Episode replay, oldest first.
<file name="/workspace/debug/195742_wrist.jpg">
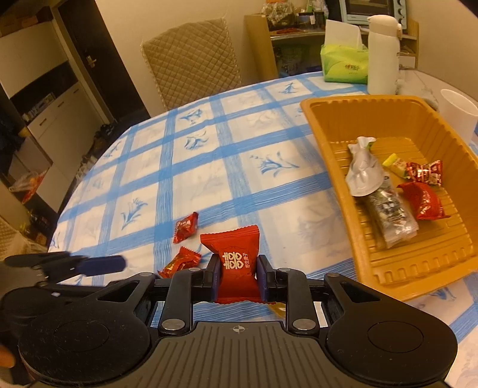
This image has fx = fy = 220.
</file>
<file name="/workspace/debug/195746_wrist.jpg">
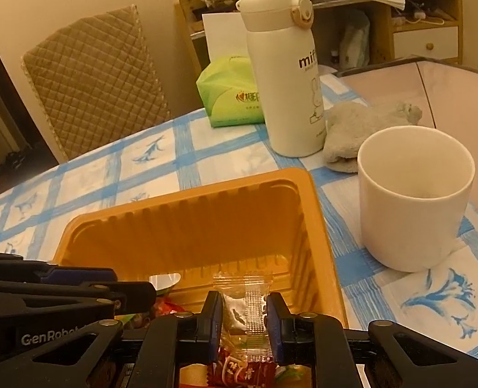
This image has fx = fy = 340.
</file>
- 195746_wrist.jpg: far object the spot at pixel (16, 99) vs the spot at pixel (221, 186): spot at pixel (16, 99)
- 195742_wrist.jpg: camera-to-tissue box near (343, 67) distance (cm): 40
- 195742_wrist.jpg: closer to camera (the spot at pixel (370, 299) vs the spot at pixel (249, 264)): spot at pixel (370, 299)
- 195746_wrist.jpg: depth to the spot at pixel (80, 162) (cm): 52
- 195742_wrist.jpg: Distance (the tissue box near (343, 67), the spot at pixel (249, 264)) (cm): 50
